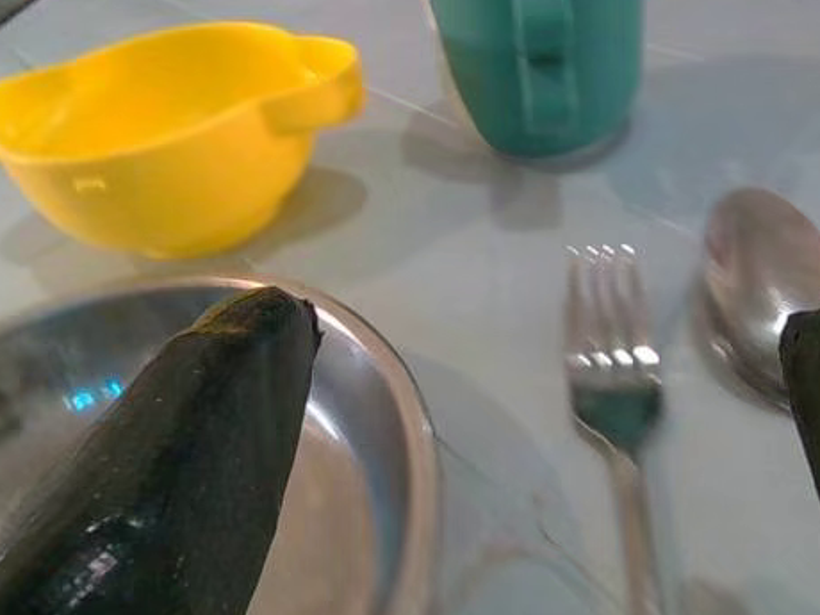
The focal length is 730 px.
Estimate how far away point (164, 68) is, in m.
0.285
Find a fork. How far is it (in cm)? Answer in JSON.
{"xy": [612, 359], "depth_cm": 18.8}
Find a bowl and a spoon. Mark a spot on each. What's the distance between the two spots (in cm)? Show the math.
Bowl: pixel (161, 145), depth ≈ 20.5 cm
Spoon: pixel (770, 268), depth ≈ 18.0 cm
Difference in the image plane ≈ 16.6 cm
Depth difference = 20.5 - 18.0 = 2.5 cm
Total distance = √(difference in the image plane² + depth difference²) = √(16.6² + 2.5²) = 16.8 cm
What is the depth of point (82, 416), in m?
0.193
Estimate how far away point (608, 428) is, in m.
0.174
